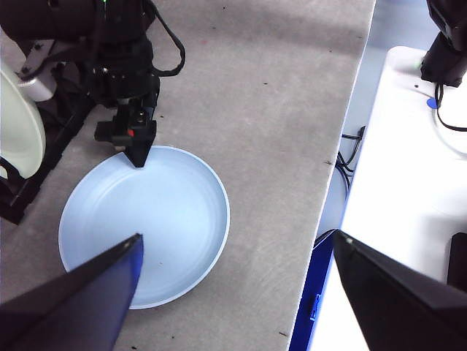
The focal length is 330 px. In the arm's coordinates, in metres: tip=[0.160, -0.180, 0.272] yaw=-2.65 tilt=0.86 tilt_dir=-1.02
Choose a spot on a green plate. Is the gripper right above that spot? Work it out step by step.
Green plate: at (14, 132)
Spot straight below the gripper: (257, 316)
Gap right in the picture ≈ -0.282 m
Gap up in the picture ≈ 0.198 m
Picture right, in the arm's axes = (cos(yaw), sin(yaw)) = (cos(-2.65), sin(-2.65)) = (-0.882, -0.472)
Picture up, in the arm's axes = (-sin(yaw), cos(yaw)) = (0.472, -0.882)
Move = gap right × picture right + gap up × picture up = -0.282 × (-0.882, -0.472) + 0.198 × (0.472, -0.882) = (0.342, -0.042) m
Target = tip + move = (0.160, -0.180) + (0.342, -0.042) = (0.502, -0.222) m
Distance to move = √(0.342² + (-0.042)²) = 0.345 m
Lined up (within 0.02 m)? 0.345 ≥ 0.02, so no
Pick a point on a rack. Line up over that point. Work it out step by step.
Rack: at (29, 183)
Spot straight below the gripper: (257, 316)
Gap right in the picture ≈ -0.283 m
Gap up in the picture ≈ 0.157 m
Picture right, in the arm's axes = (cos(yaw), sin(yaw)) = (cos(-2.65), sin(-2.65)) = (-0.882, -0.472)
Picture up, in the arm's axes = (-sin(yaw), cos(yaw)) = (0.472, -0.882)
Move = gap right × picture right + gap up × picture up = -0.283 × (-0.882, -0.472) + 0.157 × (0.472, -0.882) = (0.324, -0.005) m
Target = tip + move = (0.160, -0.180) + (0.324, -0.005) = (0.484, -0.185) m
Distance to move = √(0.324² + (-0.005)²) = 0.324 m
Lined up before moving (within 0.02 m)? 0.324 ≥ 0.02, so no
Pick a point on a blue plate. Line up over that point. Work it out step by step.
Blue plate: at (145, 220)
Spot straight below the gripper: (257, 316)
Gap right in the picture ≈ -0.135 m
Gap up in the picture ≈ 0.110 m
Picture right, in the arm's axes = (cos(yaw), sin(yaw)) = (cos(-2.65), sin(-2.65)) = (-0.882, -0.472)
Picture up, in the arm's axes = (-sin(yaw), cos(yaw)) = (0.472, -0.882)
Move = gap right × picture right + gap up × picture up = -0.135 × (-0.882, -0.472) + 0.110 × (0.472, -0.882) = (0.171, -0.033) m
Target = tip + move = (0.160, -0.180) + (0.171, -0.033) = (0.331, -0.213) m
Distance to move = √(0.171² + (-0.033)²) = 0.174 m
Lined up before moving (within 0.02 m)? 0.174 ≥ 0.02, so no
